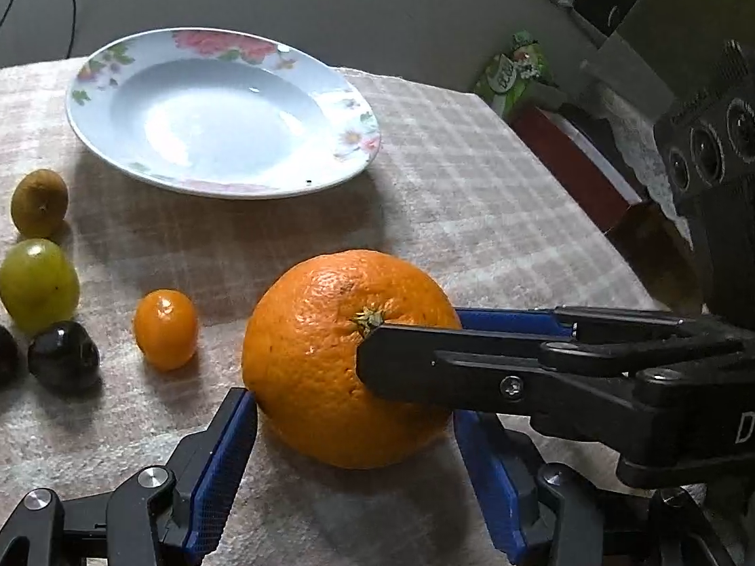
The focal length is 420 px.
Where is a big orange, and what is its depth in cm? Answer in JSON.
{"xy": [309, 324], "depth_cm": 11.3}
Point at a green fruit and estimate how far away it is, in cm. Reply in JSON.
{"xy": [38, 281], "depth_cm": 11.1}
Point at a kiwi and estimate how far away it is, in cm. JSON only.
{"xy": [38, 204], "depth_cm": 13.2}
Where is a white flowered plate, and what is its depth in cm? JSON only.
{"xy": [215, 112], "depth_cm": 23.0}
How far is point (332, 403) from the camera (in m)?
0.11
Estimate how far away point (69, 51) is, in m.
0.41
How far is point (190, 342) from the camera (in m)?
0.14
